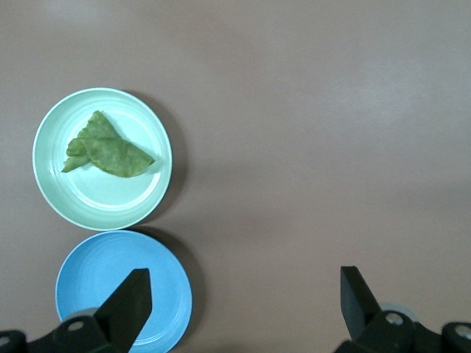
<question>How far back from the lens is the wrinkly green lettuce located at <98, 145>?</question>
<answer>425 mm.</answer>
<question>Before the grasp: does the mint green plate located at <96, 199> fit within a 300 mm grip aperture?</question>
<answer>Yes.</answer>
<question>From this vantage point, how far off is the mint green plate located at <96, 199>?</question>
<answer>464 mm.</answer>
